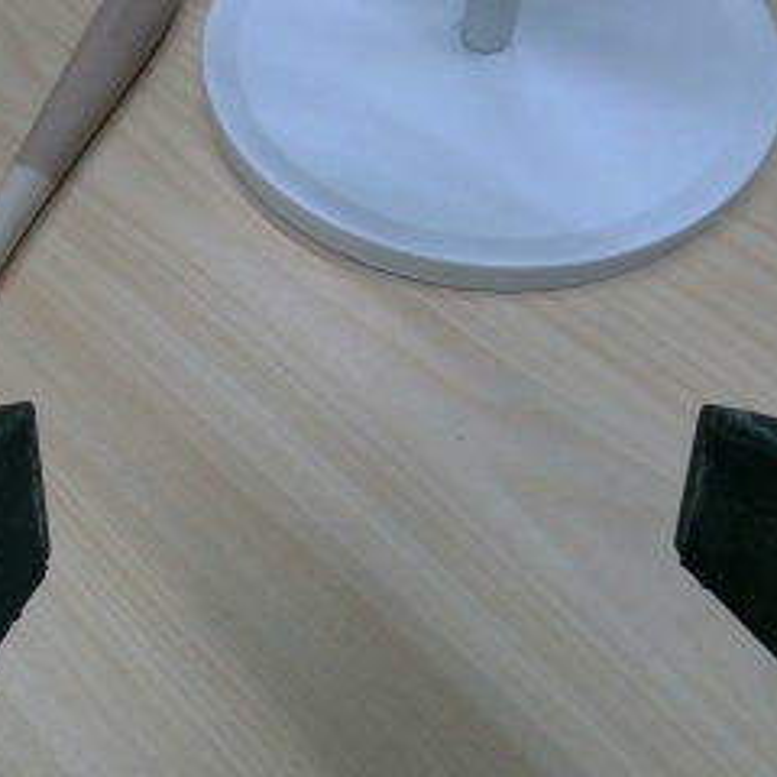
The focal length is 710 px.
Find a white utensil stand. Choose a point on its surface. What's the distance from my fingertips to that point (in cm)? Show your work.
Where the fingertips would meet: at (354, 442), depth ≈ 11.2 cm
White utensil stand: at (500, 144), depth ≈ 23.5 cm
Ahead = object depth - fingertip depth = 23.5 - 11.2 = 12.3 cm
Right of the fingertips ≈ 5.9 cm
Down from the fingertips ≈ -9.1 cm
Straight-line distance = √(ahead² + right² + down²) = √(12.3² + 5.9² + (-9.1)²) = 16.4 cm
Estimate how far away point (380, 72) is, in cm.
25.1
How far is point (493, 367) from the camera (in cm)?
21.4
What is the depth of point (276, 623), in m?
0.185
